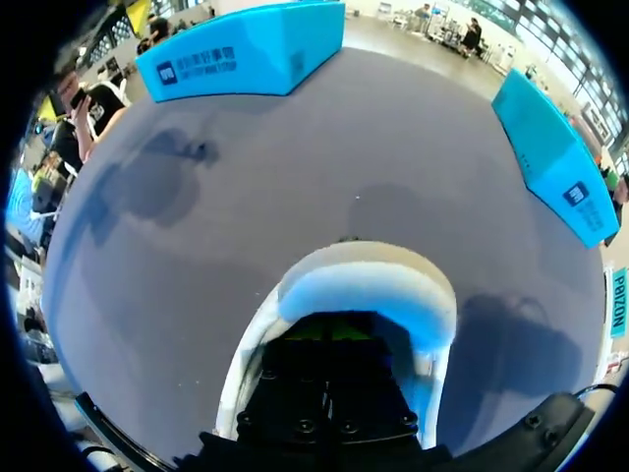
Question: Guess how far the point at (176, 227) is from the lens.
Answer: About 0.165 m.

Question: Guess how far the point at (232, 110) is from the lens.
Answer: About 0.229 m.

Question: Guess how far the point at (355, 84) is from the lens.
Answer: About 0.262 m.

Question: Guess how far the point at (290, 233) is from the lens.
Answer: About 0.168 m.

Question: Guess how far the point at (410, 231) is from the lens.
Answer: About 0.173 m.

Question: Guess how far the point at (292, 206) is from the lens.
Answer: About 0.177 m.

